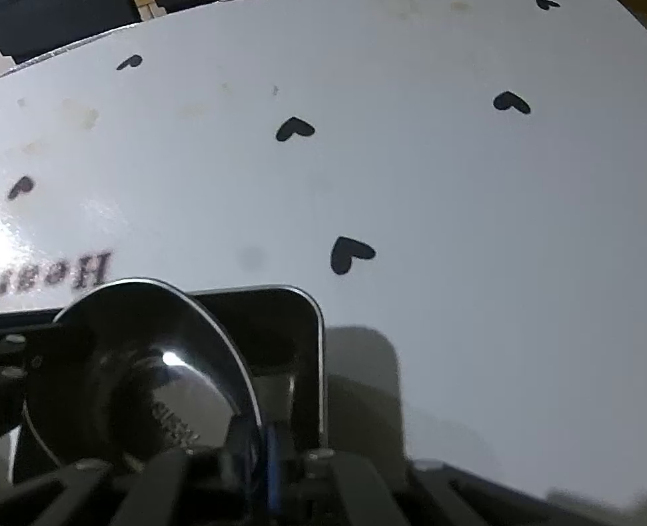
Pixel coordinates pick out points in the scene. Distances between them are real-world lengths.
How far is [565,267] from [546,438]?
0.343 ft

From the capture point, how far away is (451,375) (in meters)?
0.24

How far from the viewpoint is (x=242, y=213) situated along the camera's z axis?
0.32 meters

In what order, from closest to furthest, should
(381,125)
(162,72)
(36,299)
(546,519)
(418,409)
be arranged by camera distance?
(546,519) < (418,409) < (36,299) < (381,125) < (162,72)

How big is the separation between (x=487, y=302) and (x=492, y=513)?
204 mm

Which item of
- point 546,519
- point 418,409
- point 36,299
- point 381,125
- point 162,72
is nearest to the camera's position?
point 546,519

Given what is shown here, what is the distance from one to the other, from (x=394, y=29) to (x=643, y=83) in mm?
241

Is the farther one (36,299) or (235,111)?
(235,111)

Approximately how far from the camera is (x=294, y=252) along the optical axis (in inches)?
11.58

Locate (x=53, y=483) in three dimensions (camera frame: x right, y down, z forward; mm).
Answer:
(-46, 38, 70)

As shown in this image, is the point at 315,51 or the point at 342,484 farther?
the point at 315,51

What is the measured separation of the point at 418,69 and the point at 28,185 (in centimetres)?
34.6

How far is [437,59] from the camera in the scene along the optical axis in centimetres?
39.3

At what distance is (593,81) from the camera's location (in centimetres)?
36.7

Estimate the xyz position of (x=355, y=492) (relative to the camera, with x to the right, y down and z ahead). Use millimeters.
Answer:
(6, 39, 79)

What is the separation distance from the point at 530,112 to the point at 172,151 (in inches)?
10.91

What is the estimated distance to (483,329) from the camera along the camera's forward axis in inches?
10.12

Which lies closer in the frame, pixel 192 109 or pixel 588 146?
pixel 588 146

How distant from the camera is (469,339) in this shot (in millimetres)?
255

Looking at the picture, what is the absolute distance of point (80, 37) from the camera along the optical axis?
32.66 inches

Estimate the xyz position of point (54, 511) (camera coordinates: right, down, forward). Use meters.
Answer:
(-0.041, 0.038, 0.062)

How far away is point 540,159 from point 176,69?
328 millimetres

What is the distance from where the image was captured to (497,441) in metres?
0.22
